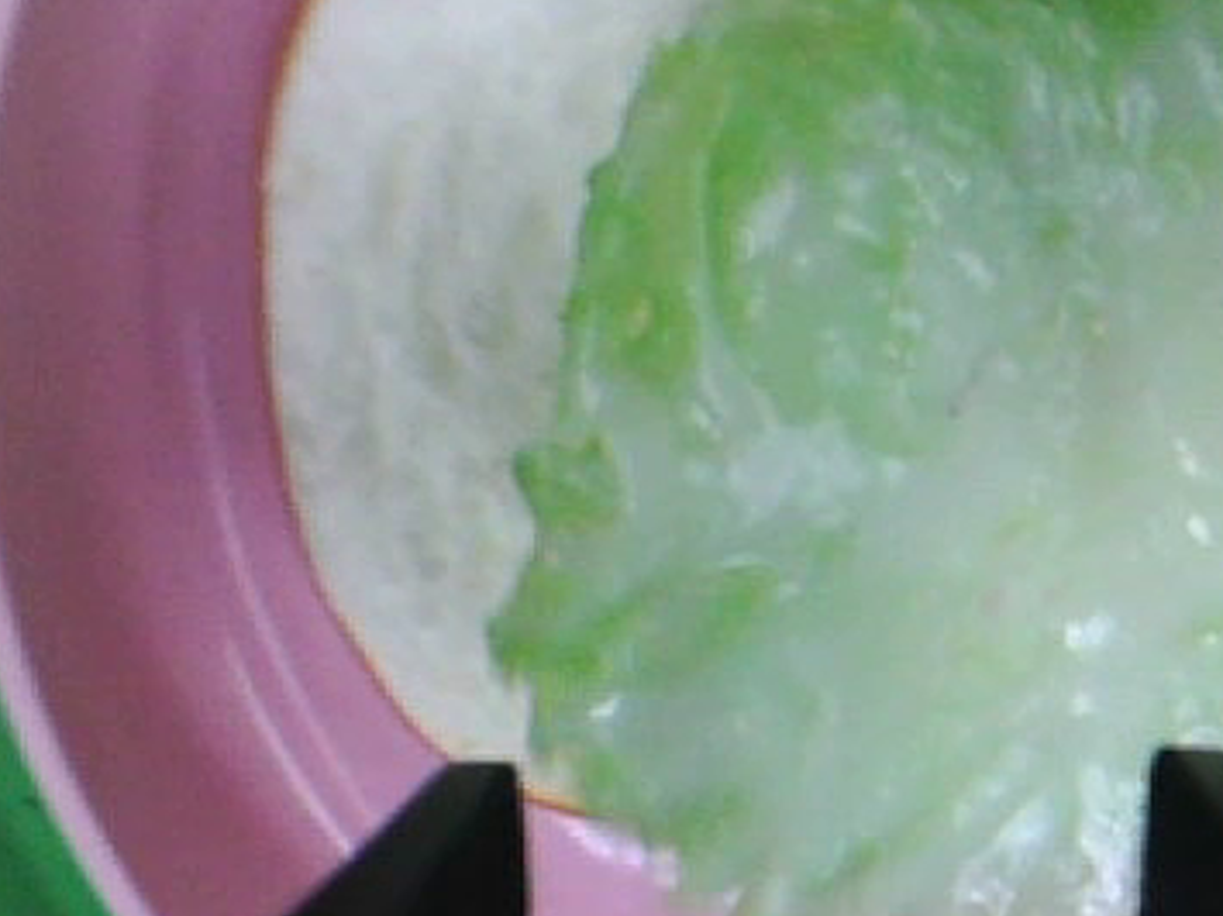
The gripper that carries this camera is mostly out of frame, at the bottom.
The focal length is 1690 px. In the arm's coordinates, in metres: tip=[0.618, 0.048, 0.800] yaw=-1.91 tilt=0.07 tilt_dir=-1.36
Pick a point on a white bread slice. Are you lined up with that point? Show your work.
White bread slice: at (494, 5)
Spot straight below the gripper: (794, 624)
Error right in the picture ≈ -0.026 m
Error up in the picture ≈ 0.056 m
Picture right, in the arm's axes = (cos(yaw), sin(yaw)) = (cos(-1.91), sin(-1.91)) = (-0.333, -0.943)
Picture up, in the arm's axes = (-sin(yaw), cos(yaw)) = (0.943, -0.333)
Move = error right · picture right + error up · picture up = -0.026 · (-0.333, -0.943) + 0.056 · (0.943, -0.333) = (0.061, 0.006) m
Target = tip + move = (0.618, 0.048) + (0.061, 0.006) = (0.679, 0.054) m
Distance to move = √(0.061² + 0.006²) = 0.061 m
Lined up (within 0.02 m)? 0.061 ≥ 0.02, so no
